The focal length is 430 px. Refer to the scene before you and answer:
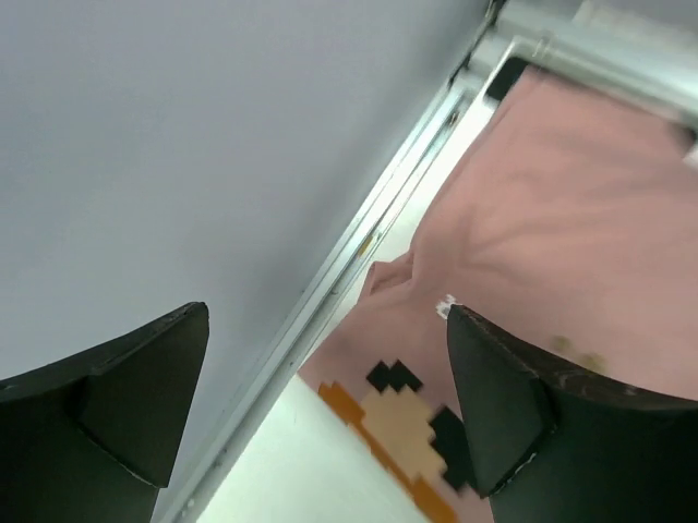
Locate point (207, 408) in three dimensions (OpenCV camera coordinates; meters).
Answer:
(-0.101, 0.108, 0.324)

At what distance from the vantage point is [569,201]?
239 millimetres

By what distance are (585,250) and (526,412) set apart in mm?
183

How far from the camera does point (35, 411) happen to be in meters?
0.07

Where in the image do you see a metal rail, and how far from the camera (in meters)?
[328, 295], 0.302 meters

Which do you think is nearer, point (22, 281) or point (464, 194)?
point (22, 281)

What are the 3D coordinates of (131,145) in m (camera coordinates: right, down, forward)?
(-0.081, -0.047, 0.165)

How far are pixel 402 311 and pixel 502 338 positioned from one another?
150 millimetres

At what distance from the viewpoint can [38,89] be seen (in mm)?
131

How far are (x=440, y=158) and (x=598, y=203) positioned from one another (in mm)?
95

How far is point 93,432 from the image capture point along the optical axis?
83 millimetres

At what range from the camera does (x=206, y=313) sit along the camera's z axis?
15.1cm

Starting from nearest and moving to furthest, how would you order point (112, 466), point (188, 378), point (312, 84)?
point (112, 466)
point (188, 378)
point (312, 84)

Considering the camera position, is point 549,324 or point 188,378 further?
point 549,324

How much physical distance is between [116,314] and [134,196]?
0.224 ft

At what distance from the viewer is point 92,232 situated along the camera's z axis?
17.6cm

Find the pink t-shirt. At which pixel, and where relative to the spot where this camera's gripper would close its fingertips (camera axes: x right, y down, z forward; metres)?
(545, 218), offset (0.123, -0.044, 0.094)

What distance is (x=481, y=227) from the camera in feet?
0.84

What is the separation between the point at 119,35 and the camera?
0.455 feet
